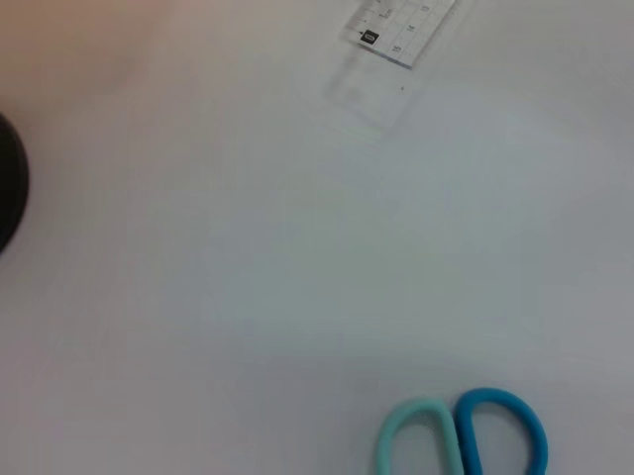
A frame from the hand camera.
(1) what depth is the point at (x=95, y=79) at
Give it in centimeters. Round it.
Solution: 23
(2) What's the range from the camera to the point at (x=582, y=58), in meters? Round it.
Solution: 0.23
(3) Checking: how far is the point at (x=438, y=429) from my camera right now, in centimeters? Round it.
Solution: 19
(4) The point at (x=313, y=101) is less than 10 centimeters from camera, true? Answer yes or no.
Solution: No
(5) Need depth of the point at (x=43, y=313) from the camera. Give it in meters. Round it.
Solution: 0.20
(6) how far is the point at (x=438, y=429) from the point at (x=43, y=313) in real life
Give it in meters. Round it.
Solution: 0.14
